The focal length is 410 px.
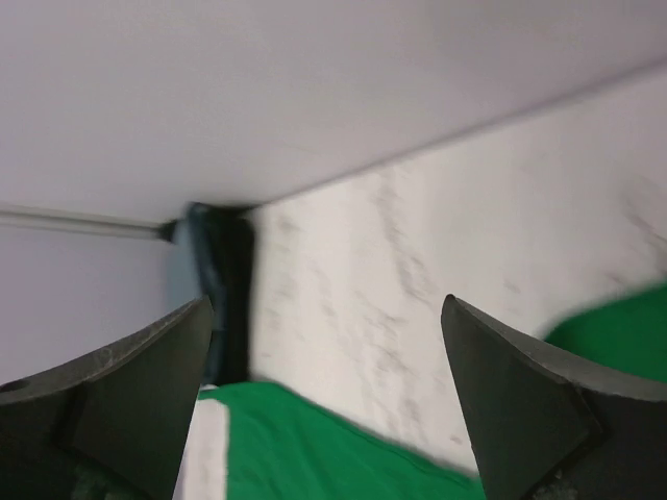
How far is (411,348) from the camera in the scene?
27.4 cm

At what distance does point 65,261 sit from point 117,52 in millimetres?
558

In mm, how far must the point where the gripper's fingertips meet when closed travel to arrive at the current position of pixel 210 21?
122

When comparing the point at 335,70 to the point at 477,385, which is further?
the point at 335,70

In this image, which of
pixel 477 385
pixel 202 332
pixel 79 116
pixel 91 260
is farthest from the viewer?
pixel 91 260

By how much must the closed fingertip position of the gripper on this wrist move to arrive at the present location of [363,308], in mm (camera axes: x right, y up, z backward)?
(27, -25, -171)

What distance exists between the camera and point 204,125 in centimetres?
26.7

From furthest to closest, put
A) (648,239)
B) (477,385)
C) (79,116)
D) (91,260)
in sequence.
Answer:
(91,260) → (79,116) → (648,239) → (477,385)

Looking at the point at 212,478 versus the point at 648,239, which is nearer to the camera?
the point at 648,239

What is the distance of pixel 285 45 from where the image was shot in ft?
0.568

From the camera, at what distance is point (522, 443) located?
0.290 feet

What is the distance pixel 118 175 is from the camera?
41.1 centimetres

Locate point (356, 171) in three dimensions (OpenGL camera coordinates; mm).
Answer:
(21, 67, -343)

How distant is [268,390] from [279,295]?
3.93 inches

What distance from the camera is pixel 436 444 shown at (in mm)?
249

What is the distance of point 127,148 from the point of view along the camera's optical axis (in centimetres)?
32.3

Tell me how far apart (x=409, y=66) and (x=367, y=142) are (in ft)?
0.316

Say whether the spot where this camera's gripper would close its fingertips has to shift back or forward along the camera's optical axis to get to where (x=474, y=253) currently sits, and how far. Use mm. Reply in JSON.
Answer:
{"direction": "forward", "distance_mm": 91}

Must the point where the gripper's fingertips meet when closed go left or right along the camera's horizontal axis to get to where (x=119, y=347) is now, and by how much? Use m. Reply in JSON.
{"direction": "left", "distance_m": 0.049}

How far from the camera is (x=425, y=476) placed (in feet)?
0.819

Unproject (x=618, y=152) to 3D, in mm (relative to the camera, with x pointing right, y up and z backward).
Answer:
(129, 44, -181)

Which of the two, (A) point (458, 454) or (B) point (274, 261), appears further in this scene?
(B) point (274, 261)

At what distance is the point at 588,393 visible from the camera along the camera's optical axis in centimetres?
6.6

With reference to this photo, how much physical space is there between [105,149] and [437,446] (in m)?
0.331

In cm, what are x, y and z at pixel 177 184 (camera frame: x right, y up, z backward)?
(-16.4, 7.1, -43.4)

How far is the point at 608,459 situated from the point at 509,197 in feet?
0.600

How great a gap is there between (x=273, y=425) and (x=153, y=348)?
1.155 feet
